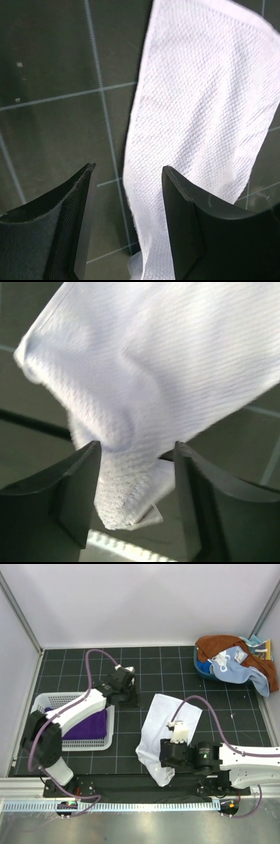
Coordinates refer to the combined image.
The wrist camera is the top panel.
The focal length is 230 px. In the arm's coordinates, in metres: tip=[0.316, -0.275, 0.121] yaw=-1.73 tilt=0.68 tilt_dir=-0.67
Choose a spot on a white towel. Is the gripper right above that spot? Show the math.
White towel: pixel (209, 116)
Where the gripper would land: (92, 131)
Error right in the image ≈ 0.147 m
Error up in the image ≈ 0.005 m
Image right, in the arm's axes = (cos(yaw), sin(yaw)) = (cos(-1.73), sin(-1.73)) = (-0.159, -0.987)
Image up, in the arm's axes = (-sin(yaw), cos(yaw)) = (0.987, -0.159)
Move = error right × image right + error up × image up = 0.147 × (-0.159, -0.987) + 0.005 × (0.987, -0.159) = (-0.018, -0.146) m
Target = tip + move = (0.316, -0.275) + (-0.018, -0.146) = (0.298, -0.421) m
Length of the move = √((-0.018)² + (-0.146)²) = 0.147 m
Lined up (within 0.02 m)? 0.147 ≥ 0.02, so no
